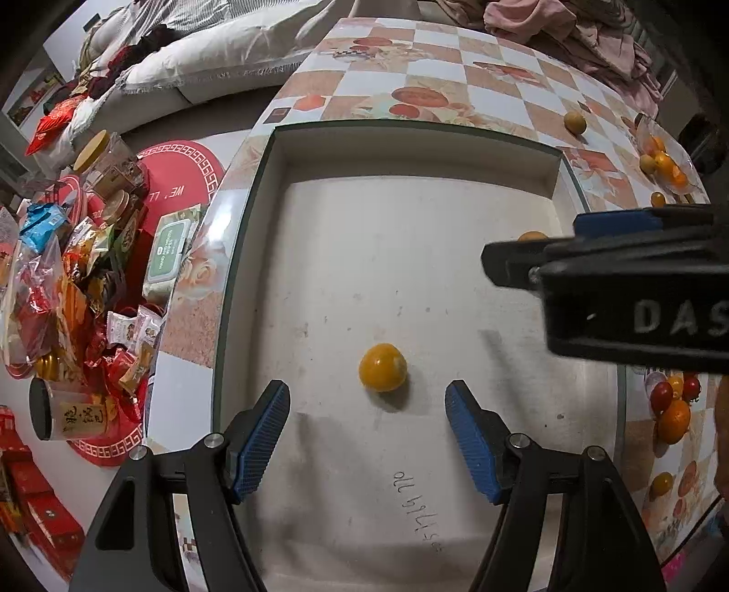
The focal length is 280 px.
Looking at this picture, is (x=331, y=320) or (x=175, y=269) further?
(x=175, y=269)

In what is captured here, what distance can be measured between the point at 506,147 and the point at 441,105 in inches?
3.57

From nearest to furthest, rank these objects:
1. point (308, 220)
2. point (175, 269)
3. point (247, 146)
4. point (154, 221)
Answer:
1. point (308, 220)
2. point (247, 146)
3. point (175, 269)
4. point (154, 221)

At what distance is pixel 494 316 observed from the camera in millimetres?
145

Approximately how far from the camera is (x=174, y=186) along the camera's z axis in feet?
1.41

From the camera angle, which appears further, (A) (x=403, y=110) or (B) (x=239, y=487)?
(A) (x=403, y=110)

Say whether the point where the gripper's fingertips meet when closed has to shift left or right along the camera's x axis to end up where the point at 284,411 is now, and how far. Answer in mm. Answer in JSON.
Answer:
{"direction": "left", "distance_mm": 34}

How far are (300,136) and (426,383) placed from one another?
0.17 meters

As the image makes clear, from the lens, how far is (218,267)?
16.3 centimetres

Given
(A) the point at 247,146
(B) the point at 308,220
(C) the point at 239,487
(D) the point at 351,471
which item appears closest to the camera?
(C) the point at 239,487

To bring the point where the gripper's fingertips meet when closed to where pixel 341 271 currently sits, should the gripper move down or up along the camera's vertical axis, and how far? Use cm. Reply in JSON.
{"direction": "up", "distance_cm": 5.7}

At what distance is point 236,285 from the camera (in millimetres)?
127

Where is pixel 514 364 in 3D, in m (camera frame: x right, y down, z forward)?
(0.080, 0.029, 0.137)

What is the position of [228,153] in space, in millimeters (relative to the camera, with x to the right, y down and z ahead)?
(-555, -631, 893)

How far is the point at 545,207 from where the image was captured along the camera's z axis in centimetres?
16.7

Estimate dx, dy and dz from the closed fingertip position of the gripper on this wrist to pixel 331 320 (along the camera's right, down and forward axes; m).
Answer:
(-0.019, -0.030, 0.016)

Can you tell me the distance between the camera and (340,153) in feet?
0.56

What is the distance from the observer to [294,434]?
13.1 cm

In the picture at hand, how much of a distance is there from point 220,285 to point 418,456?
0.496 feet

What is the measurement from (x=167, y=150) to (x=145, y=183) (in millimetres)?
118

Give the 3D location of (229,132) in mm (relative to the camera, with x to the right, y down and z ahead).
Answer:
(-594, -770, 927)

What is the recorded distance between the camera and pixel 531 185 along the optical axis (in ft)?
0.56

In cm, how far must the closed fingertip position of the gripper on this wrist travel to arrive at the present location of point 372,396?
0.9

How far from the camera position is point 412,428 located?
0.13m

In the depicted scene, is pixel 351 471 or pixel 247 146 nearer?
pixel 351 471

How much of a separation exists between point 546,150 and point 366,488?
0.798 ft
